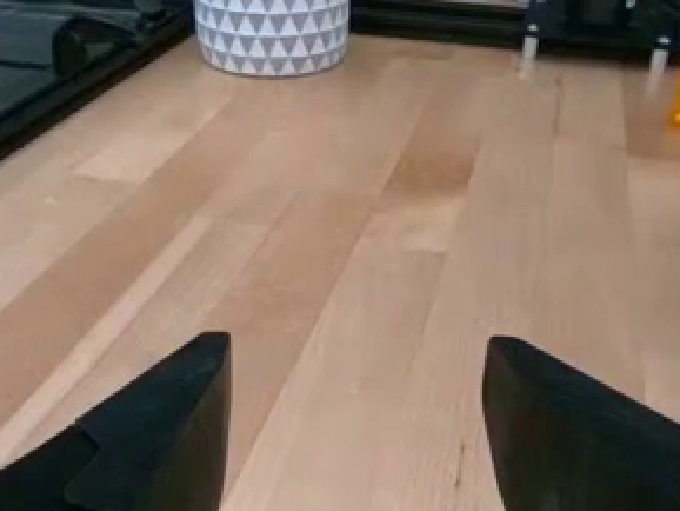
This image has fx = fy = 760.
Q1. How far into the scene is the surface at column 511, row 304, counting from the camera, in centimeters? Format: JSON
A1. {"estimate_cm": 37}

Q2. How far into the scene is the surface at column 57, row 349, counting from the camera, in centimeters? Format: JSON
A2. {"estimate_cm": 33}

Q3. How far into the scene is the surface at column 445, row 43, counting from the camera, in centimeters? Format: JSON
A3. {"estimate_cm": 72}

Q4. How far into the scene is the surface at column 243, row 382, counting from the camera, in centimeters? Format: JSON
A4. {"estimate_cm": 31}

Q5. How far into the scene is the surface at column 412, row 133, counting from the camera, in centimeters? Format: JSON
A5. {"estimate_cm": 54}

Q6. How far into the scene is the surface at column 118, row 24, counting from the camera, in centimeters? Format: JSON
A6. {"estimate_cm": 65}

